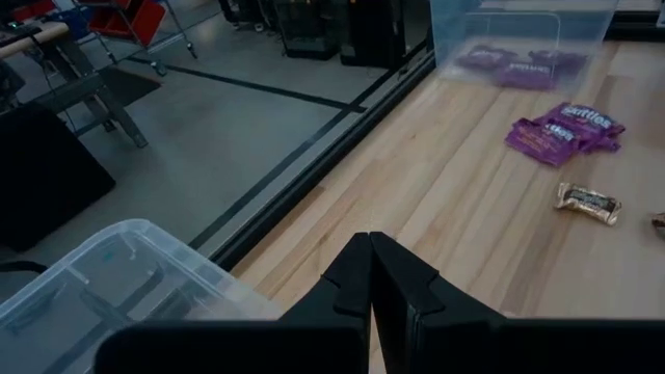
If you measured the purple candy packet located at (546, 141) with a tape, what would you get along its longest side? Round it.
7cm end to end.
